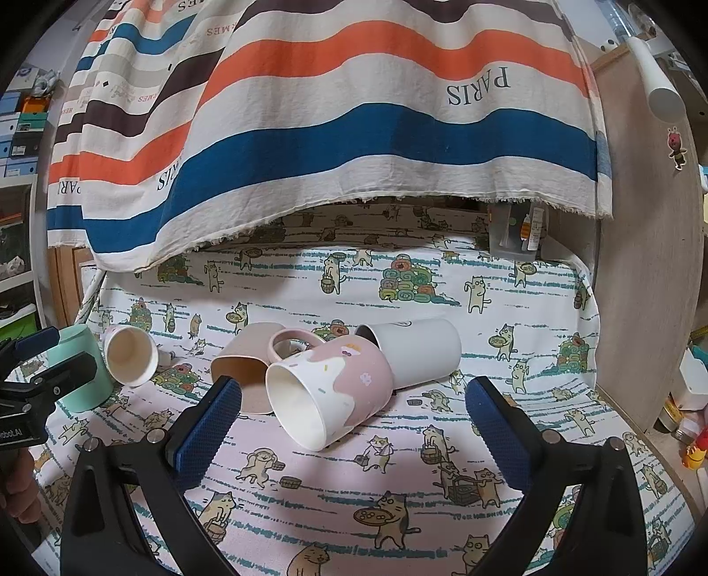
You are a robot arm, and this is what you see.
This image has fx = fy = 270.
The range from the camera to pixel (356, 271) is 0.36 m.
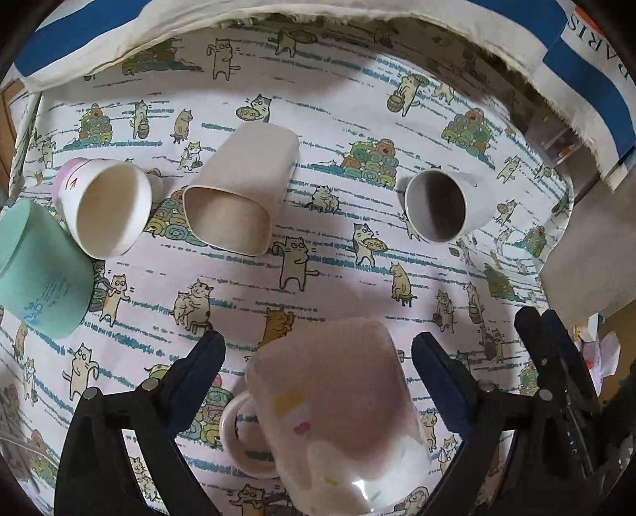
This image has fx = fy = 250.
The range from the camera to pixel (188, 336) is 0.15 m.
